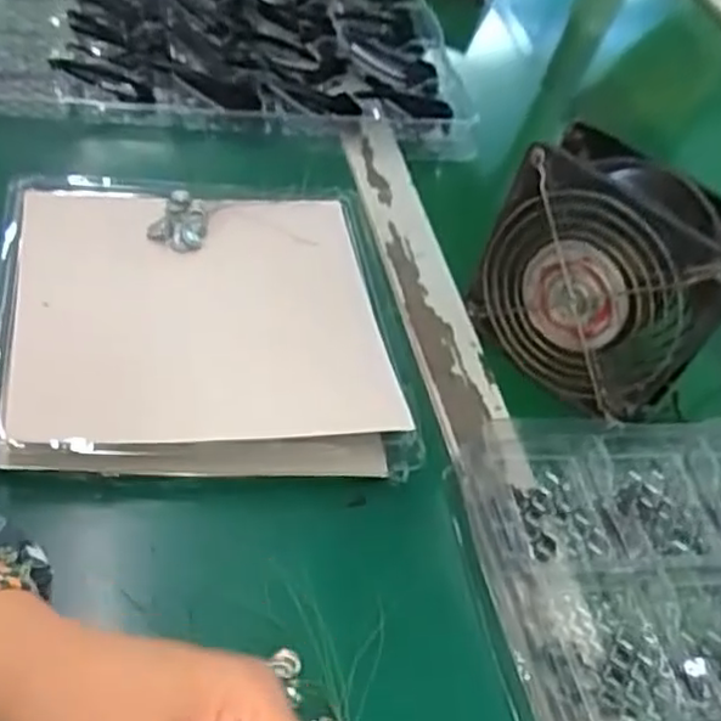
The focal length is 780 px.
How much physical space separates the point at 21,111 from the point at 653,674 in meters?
0.52

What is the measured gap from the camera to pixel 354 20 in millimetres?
716

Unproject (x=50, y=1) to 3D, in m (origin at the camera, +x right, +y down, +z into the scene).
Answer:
(-0.259, -0.286, 0.665)

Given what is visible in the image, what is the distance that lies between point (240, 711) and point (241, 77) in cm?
52.2

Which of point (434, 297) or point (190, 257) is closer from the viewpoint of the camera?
point (190, 257)

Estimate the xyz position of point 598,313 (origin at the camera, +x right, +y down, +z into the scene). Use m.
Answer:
(0.120, -0.019, 0.451)

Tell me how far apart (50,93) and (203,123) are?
0.11 m

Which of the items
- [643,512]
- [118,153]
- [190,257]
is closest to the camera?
[643,512]

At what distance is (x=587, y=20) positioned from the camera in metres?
1.24

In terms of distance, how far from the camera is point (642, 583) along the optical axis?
0.36 metres

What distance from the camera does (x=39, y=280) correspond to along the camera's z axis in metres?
0.43

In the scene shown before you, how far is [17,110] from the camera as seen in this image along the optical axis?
54.8 cm

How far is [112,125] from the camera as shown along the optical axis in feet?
1.85

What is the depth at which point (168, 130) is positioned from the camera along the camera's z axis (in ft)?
1.88

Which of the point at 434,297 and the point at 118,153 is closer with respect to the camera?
the point at 434,297

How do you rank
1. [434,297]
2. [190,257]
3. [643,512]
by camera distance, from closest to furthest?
[643,512] < [190,257] < [434,297]

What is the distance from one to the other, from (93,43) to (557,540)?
0.50 metres

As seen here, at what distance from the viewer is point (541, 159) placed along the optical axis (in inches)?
17.00

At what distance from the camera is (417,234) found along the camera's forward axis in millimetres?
545

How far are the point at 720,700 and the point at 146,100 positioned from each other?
50.2 centimetres

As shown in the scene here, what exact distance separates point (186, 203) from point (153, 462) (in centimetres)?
18.6

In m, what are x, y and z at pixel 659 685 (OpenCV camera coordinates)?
(0.123, 0.138, 0.332)
